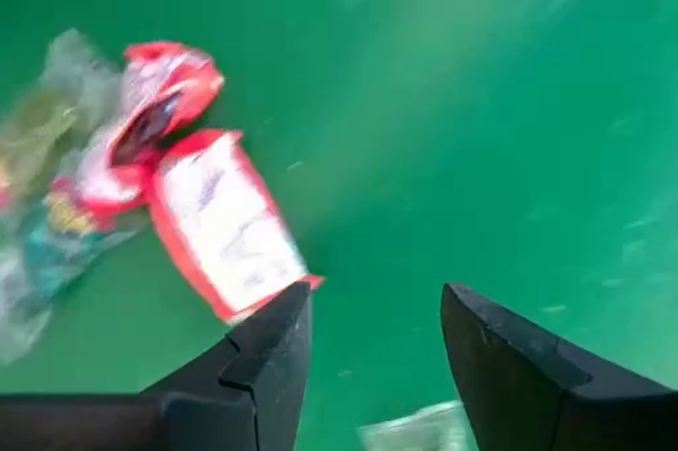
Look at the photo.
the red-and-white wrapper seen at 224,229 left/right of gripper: left
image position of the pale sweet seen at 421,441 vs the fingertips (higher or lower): lower
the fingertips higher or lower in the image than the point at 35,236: lower
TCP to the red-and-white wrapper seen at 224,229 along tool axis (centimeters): 4.7
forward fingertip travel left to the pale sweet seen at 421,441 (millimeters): 33
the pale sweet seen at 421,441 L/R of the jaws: right
